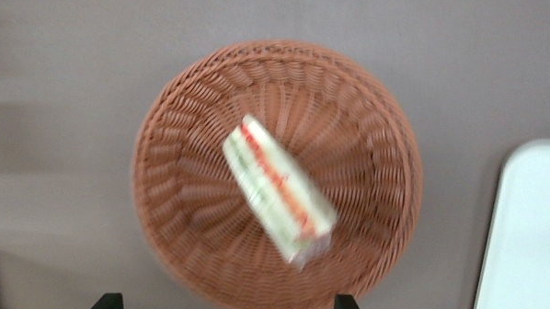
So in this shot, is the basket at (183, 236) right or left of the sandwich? Left.
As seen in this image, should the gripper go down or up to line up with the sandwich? Up.
